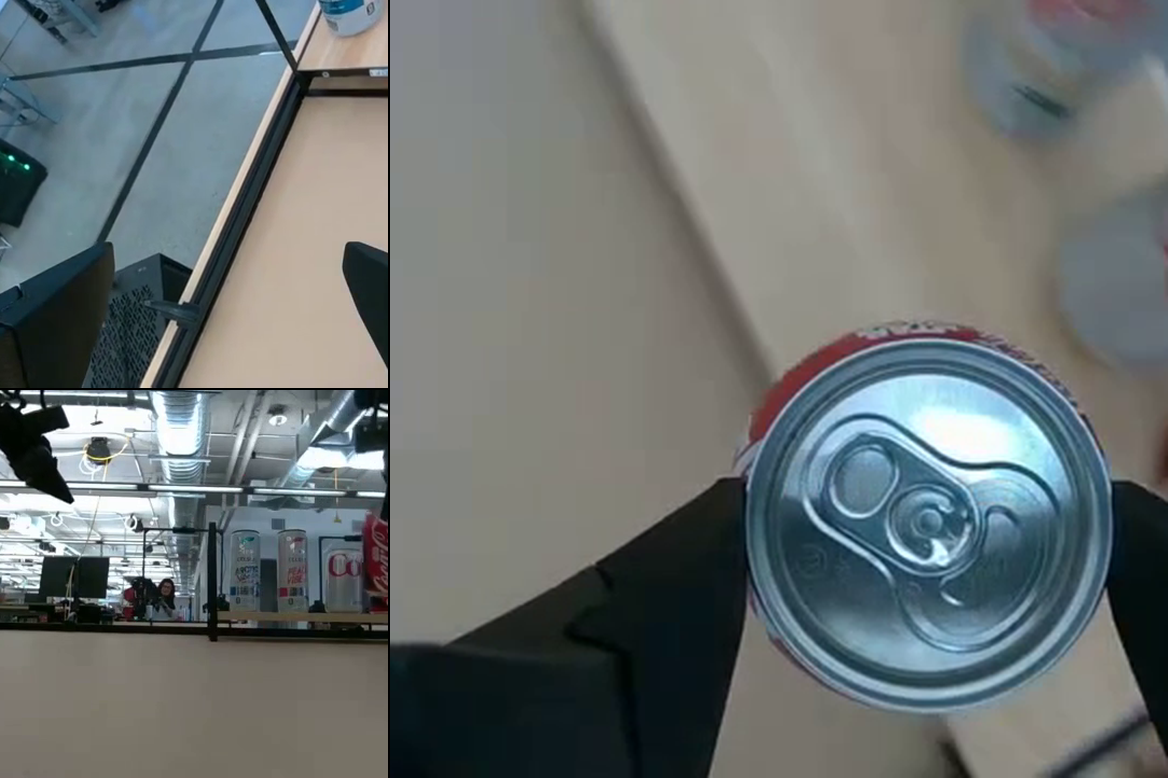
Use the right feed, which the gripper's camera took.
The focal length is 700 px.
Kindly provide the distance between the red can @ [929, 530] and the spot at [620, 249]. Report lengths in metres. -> 0.201 m
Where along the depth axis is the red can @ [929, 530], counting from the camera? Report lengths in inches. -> 3.9 in
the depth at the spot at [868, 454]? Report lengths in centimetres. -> 9.9 cm
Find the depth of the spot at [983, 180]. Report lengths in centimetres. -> 25.7 cm
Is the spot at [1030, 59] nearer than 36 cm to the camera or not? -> Yes
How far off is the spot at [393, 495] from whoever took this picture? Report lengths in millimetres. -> 253 mm
